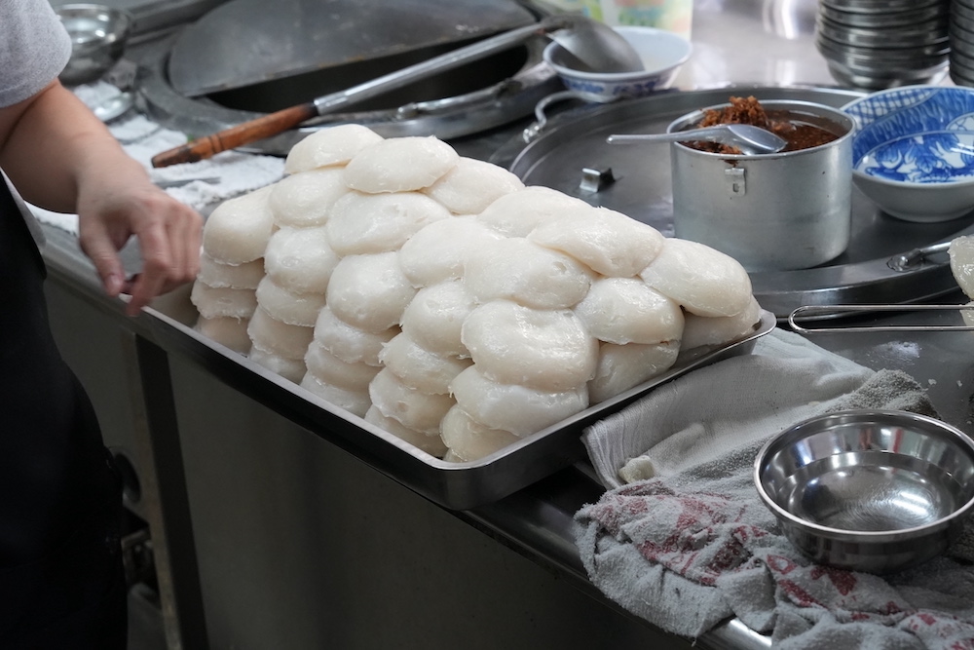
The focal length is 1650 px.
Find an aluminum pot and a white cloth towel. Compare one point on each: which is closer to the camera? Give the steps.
Aluminum pot: pixel (768, 194), depth ≈ 160.3 cm
White cloth towel: pixel (721, 407), depth ≈ 142.6 cm
Compare the depths: 142.6 < 160.3
Closer to the camera: white cloth towel
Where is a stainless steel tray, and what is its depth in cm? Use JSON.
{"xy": [393, 448], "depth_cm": 135.8}
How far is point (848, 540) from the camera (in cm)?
121.8
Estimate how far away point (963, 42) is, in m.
1.964
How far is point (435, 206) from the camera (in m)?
1.508
